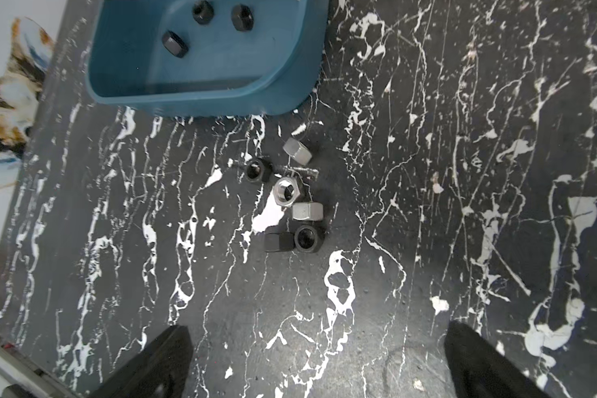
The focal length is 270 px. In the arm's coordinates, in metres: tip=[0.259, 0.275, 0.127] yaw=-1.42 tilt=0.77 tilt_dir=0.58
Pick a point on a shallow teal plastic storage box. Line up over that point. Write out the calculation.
Shallow teal plastic storage box: pixel (242, 72)
Going straight down, the gripper lands at: (379, 292)
Gap right in the picture: about -0.130 m
Gap up in the picture: about 0.193 m
Picture right, in the arm's axes = (cos(yaw), sin(yaw)) = (cos(-1.42), sin(-1.42)) = (0.150, -0.989)
Picture up, in the arm's axes = (-sin(yaw), cos(yaw)) = (0.989, 0.150)
Move = gap right * picture right + gap up * picture up = -0.130 * (0.150, -0.989) + 0.193 * (0.989, 0.150) = (0.171, 0.158) m
New position = tip + move = (0.259, 0.275) + (0.171, 0.158) = (0.430, 0.433) m
Distance to move = sqrt(0.171^2 + 0.158^2) = 0.233 m
Lined up before moving (within 0.02 m)? 0.233 >= 0.02, so no
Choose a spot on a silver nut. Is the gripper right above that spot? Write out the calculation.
Silver nut: pixel (294, 148)
Going straight down, the gripper lands at: (379, 292)
Gap right in the picture: about -0.059 m
Gap up in the picture: about 0.101 m
Picture right, in the arm's axes = (cos(yaw), sin(yaw)) = (cos(-1.42), sin(-1.42)) = (0.150, -0.989)
Picture up, in the arm's axes = (-sin(yaw), cos(yaw)) = (0.989, 0.150)
Move = gap right * picture right + gap up * picture up = -0.059 * (0.150, -0.989) + 0.101 * (0.989, 0.150) = (0.091, 0.074) m
New position = tip + move = (0.259, 0.275) + (0.091, 0.074) = (0.350, 0.349) m
Distance to move = sqrt(0.091^2 + 0.074^2) = 0.117 m
Lined up (within 0.02 m)? 0.117 >= 0.02, so no
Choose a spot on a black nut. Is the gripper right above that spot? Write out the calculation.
Black nut: pixel (242, 18)
Going straight down, the gripper lands at: (379, 292)
Gap right in the picture: about -0.122 m
Gap up in the picture: about 0.238 m
Picture right, in the arm's axes = (cos(yaw), sin(yaw)) = (cos(-1.42), sin(-1.42)) = (0.150, -0.989)
Picture up, in the arm's axes = (-sin(yaw), cos(yaw)) = (0.989, 0.150)
Move = gap right * picture right + gap up * picture up = -0.122 * (0.150, -0.989) + 0.238 * (0.989, 0.150) = (0.217, 0.156) m
New position = tip + move = (0.259, 0.275) + (0.217, 0.156) = (0.476, 0.431) m
Distance to move = sqrt(0.217^2 + 0.156^2) = 0.267 m
Lined up (within 0.02 m)? 0.267 >= 0.02, so no
